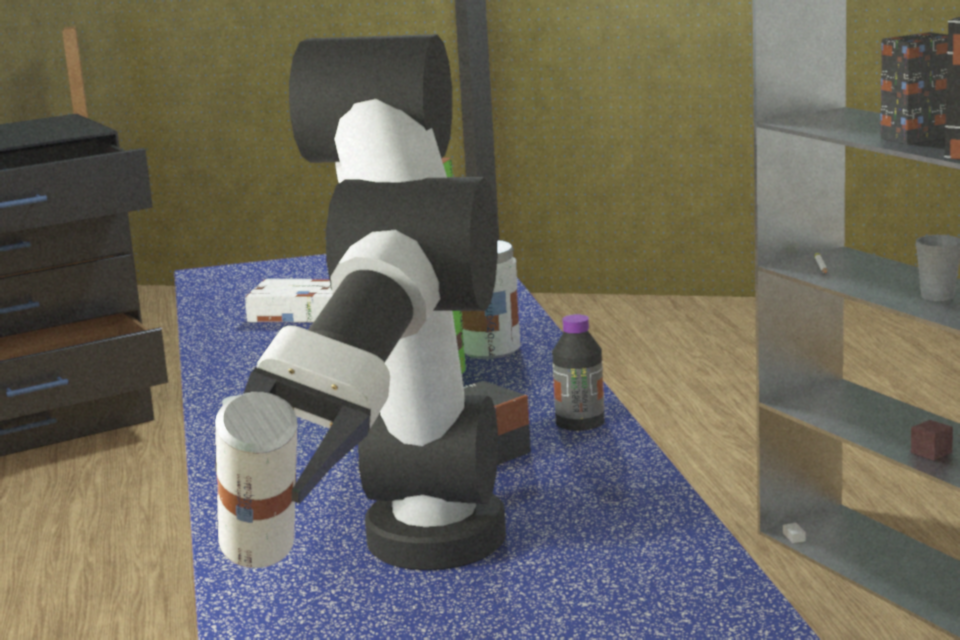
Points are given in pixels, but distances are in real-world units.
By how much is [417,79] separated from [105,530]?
2101mm

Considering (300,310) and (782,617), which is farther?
(300,310)

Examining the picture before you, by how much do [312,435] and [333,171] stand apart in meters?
2.81

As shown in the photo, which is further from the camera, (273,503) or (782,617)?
(782,617)

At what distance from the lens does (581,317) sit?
186.4cm

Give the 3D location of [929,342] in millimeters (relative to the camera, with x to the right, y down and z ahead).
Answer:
(1113, 56, 3986)

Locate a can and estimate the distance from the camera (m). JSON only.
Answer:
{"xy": [256, 478], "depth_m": 1.064}

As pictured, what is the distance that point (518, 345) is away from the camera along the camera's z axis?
2155 millimetres

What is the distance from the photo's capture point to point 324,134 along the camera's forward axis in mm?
1347

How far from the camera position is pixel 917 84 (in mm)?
2507

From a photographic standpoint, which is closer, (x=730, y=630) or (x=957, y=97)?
(x=730, y=630)

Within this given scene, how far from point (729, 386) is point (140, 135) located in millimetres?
2009

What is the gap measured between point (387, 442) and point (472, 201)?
1.220ft

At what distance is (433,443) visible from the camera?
60.10 inches

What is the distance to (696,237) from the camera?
174.26 inches

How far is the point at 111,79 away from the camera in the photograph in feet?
15.57

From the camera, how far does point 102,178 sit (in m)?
3.37

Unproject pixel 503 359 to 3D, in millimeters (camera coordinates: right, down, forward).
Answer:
(31, 52, 2134)
